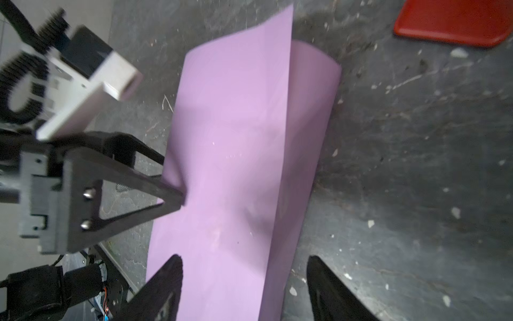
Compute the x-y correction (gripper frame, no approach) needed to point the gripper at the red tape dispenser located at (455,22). Right by 13.8 cm / up by 11.0 cm
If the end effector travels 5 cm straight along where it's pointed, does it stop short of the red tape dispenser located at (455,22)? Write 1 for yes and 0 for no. 1
